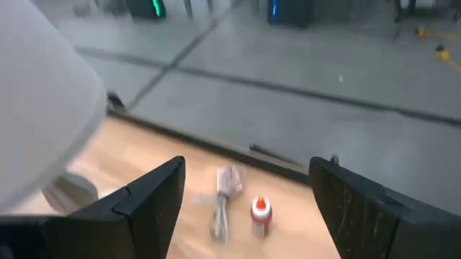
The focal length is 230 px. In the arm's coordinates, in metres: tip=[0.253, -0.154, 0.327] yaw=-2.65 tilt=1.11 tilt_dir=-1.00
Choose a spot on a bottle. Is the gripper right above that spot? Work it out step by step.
Bottle: pixel (261, 208)
Where the gripper would land: below the image
Gap right in the image: about -0.001 m
Gap up in the image: about 0.094 m
Image right, in the arm's axes = (cos(yaw), sin(yaw)) = (cos(-2.65), sin(-2.65)) = (-0.882, -0.472)
Image up, in the arm's axes = (-sin(yaw), cos(yaw)) = (0.472, -0.882)
Move = gap right * image right + gap up * image up = -0.001 * (-0.882, -0.472) + 0.094 * (0.472, -0.882) = (0.045, -0.082) m
Target = tip + move = (0.253, -0.154) + (0.045, -0.082) = (0.298, -0.236) m
Distance to move = sqrt(0.045^2 + (-0.082)^2) = 0.094 m
Lined up (within 0.02 m)? 0.094 >= 0.02, so no
